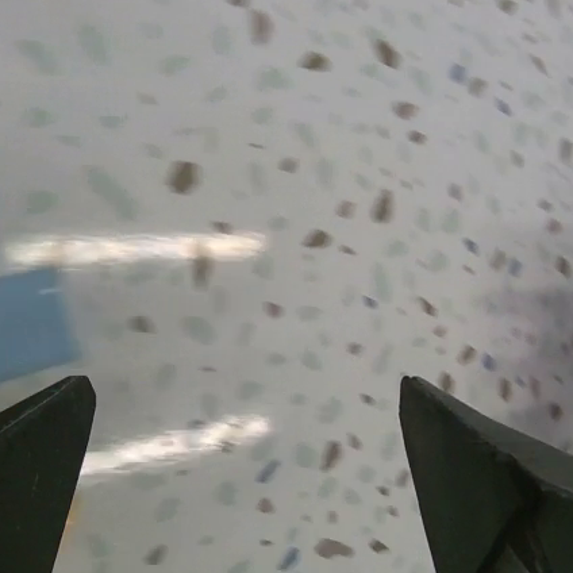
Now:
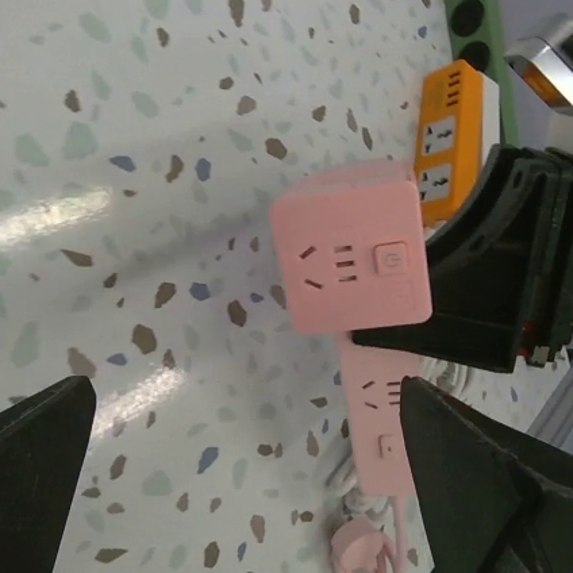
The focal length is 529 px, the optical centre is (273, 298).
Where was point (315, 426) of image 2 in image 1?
hidden
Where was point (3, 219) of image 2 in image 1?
[398, 264]
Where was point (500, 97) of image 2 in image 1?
out of view
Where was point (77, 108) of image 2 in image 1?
[458, 198]
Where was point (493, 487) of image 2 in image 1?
on the gripper
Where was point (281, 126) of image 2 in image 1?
[572, 250]
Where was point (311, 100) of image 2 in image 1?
out of view
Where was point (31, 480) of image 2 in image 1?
on the gripper
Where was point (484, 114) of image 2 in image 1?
out of view
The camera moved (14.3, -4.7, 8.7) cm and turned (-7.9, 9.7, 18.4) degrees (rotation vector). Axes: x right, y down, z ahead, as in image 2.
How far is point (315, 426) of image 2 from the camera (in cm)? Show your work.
Same point in image 1: hidden, so can't triangulate
Estimated depth: about 40.2 cm
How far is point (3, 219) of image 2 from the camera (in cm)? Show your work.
Same point in image 1: (398, 264)
Lens distortion: small
Without the rotation = (398, 264) rotated by (7.9, -9.7, -18.4) degrees = (281, 169)
Shift in x = 281 - 3 = 278 px
Pixels from centre = 281 - 273 = 8 px
Depth = (focal length * move right - pixels from centre * move ahead) / shift = (529 * 14.3 - 8 * 8.7) / 278 = (7564.7 - 69.6) / 278 = 7495.1 / 278 = 27.0 cm
